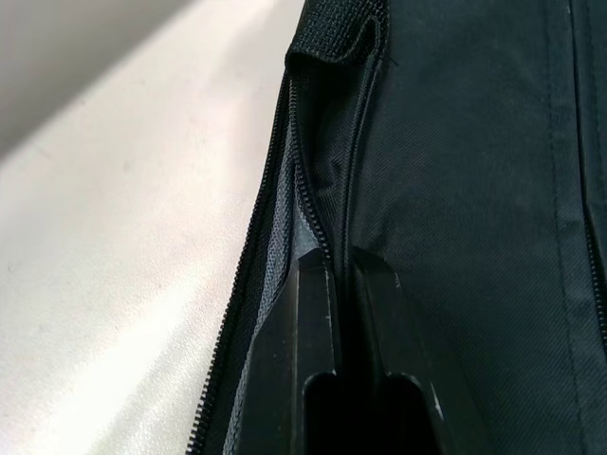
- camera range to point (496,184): 11.5cm
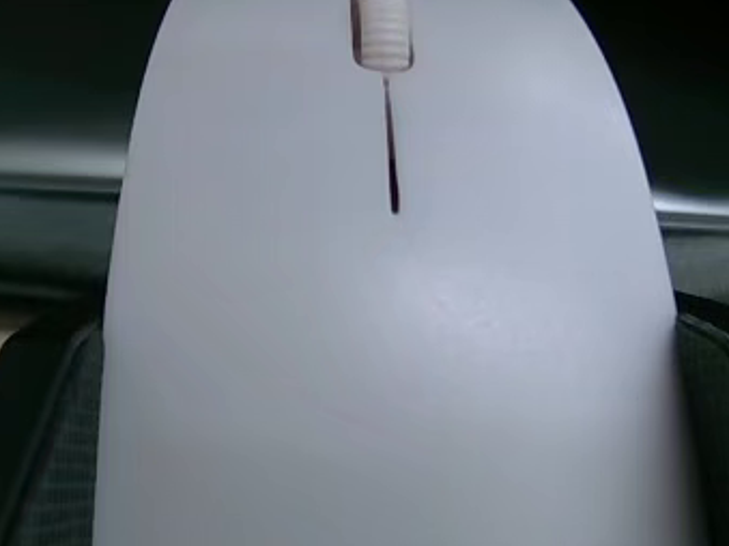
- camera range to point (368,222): 8.4cm
